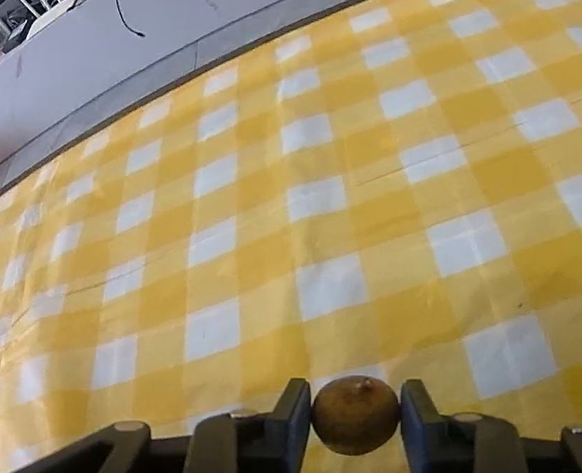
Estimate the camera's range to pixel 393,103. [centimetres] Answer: Somewhere near 28.1 centimetres.
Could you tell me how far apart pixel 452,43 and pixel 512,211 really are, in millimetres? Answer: The distance is about 140 millimetres.
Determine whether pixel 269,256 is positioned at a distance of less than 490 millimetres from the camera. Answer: Yes
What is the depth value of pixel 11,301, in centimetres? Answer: 33.4 centimetres, roughly.
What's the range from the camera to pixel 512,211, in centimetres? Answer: Close to 20.5 centimetres.
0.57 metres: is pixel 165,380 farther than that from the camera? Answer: No
